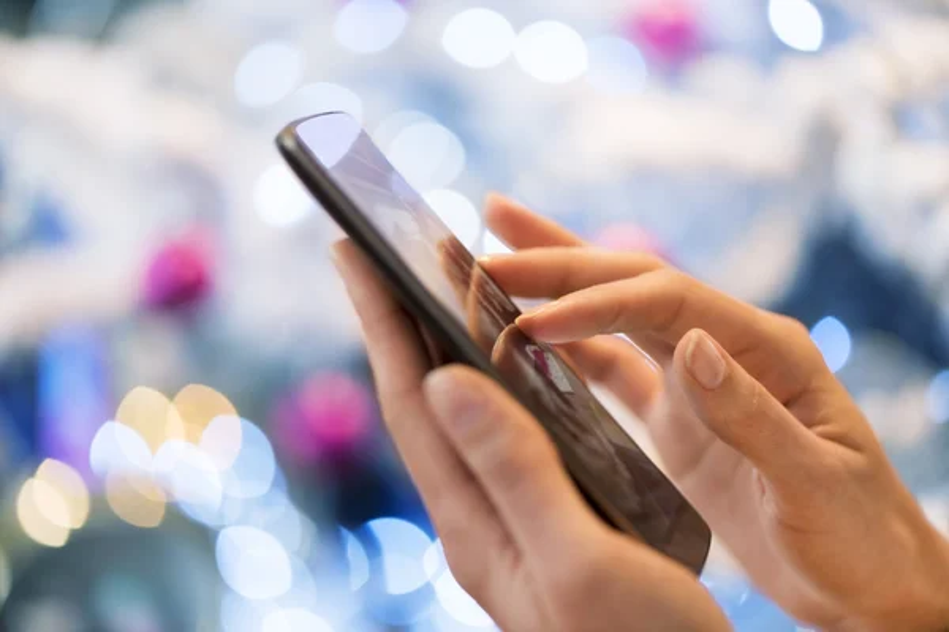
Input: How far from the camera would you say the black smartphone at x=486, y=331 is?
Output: 11 in
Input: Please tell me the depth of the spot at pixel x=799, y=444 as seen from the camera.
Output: 13 in
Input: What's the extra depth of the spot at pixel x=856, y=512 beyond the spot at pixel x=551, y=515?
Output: 4 in
